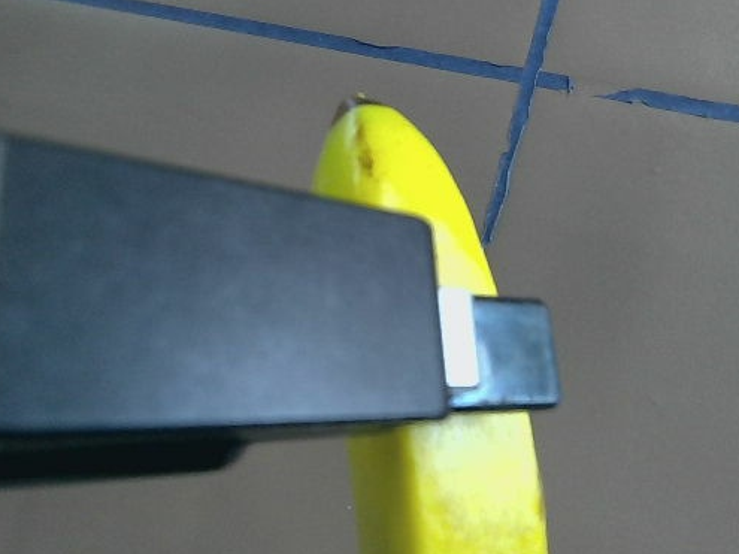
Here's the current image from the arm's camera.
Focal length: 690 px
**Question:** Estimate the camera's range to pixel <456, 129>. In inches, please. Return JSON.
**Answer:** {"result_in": 16.0}

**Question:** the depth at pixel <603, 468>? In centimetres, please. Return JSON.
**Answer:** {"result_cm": 36.1}

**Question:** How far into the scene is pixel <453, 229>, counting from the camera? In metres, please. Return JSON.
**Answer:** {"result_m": 0.132}

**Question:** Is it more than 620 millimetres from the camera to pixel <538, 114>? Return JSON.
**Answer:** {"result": false}

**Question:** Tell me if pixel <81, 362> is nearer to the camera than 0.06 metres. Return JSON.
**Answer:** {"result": false}

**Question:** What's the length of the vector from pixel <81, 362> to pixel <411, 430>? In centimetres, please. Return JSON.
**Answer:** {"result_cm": 6.5}

